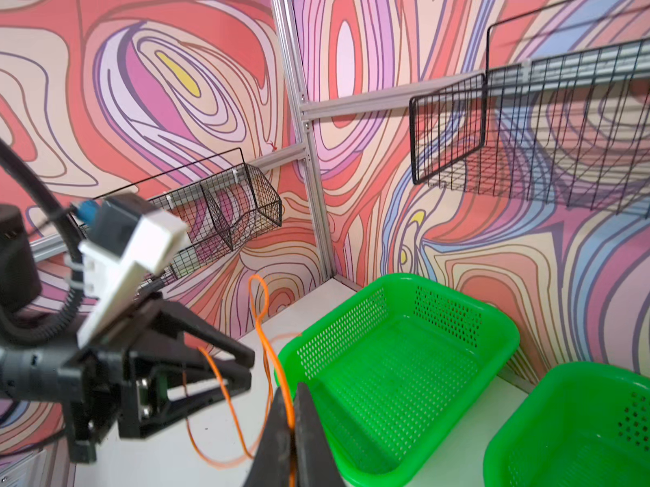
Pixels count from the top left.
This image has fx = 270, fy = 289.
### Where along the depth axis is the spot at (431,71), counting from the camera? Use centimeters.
Somewhere near 46.4cm.

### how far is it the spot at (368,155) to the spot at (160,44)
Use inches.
18.5in

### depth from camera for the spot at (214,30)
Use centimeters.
Approximately 54.0cm.

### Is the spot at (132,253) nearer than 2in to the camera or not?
no

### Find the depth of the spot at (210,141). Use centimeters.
I'd say 58.8cm.

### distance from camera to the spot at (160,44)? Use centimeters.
Depth: 48.7cm.

